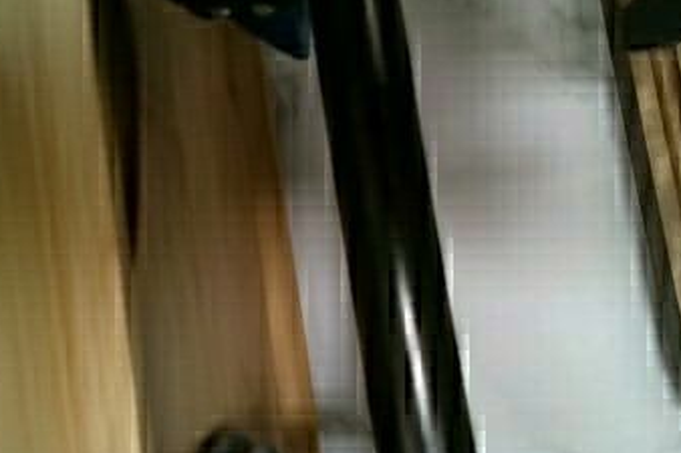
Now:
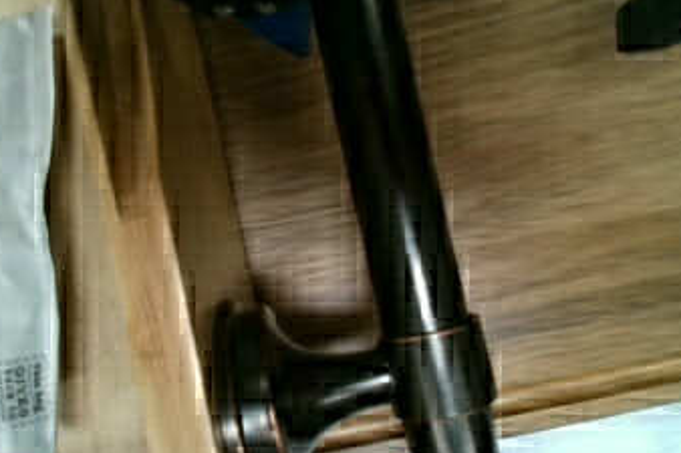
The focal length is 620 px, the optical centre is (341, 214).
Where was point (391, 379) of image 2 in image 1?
out of view
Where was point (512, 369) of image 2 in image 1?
out of view
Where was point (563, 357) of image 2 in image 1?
out of view
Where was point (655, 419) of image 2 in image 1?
out of view
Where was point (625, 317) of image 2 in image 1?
out of view
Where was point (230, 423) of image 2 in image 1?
out of view
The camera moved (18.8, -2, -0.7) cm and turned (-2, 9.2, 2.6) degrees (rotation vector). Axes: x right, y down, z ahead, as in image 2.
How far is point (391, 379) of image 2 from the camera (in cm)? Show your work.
Same point in image 1: out of view, so can't triangulate
Estimated depth ≈ 15.2 cm
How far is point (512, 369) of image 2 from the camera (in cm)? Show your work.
Same point in image 1: out of view, so can't triangulate
Estimated depth ≈ 21.4 cm
